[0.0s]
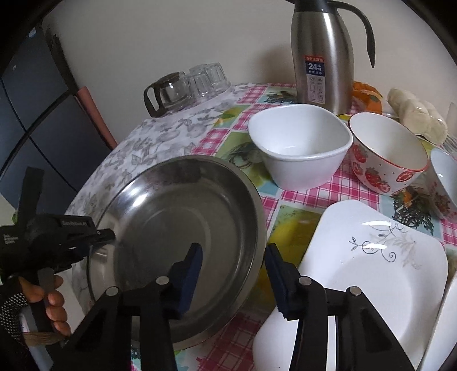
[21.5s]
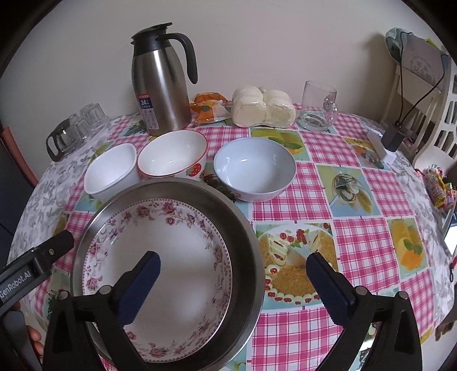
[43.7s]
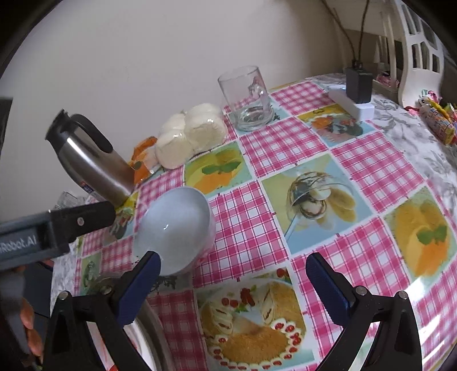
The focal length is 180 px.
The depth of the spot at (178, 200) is 0.227 m.
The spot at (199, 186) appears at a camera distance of 0.286 m.
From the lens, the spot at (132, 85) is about 0.336 m away.
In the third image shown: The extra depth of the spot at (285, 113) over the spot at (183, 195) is 0.099 m.
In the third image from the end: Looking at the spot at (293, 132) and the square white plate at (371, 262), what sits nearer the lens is the square white plate at (371, 262).
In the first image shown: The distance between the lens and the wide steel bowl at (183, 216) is 0.201 m.
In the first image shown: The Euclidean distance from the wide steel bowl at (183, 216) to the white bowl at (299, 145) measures 0.183 m.
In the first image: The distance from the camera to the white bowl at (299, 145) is 0.226 m.
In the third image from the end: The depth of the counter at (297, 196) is 0.188 m.
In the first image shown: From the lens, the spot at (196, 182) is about 0.211 m away.
